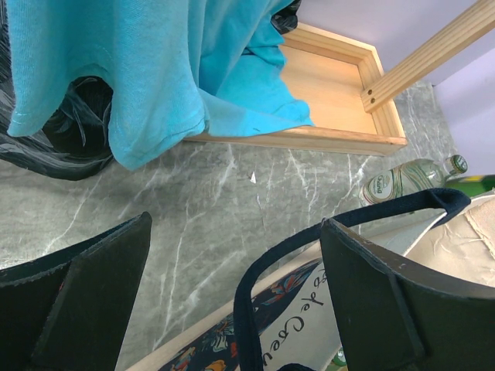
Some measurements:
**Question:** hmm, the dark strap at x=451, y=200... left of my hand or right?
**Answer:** Right.

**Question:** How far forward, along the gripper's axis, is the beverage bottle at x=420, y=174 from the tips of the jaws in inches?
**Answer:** 8.7in.

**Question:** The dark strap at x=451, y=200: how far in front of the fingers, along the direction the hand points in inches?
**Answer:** 2.2in.

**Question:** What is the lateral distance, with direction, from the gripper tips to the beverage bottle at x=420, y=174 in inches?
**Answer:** 10.3in to the right.

